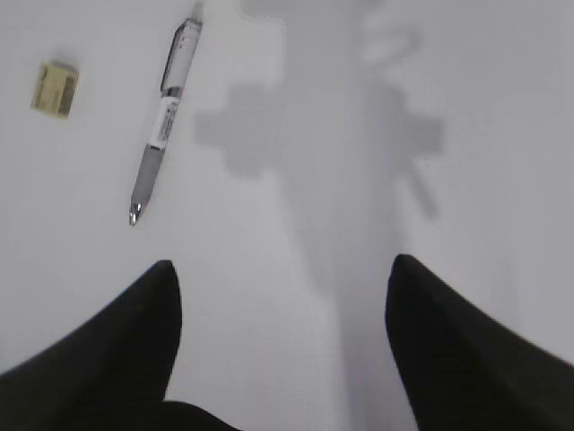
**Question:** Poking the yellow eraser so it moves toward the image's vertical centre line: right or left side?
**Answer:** left

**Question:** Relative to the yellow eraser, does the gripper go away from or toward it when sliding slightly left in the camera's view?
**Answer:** toward

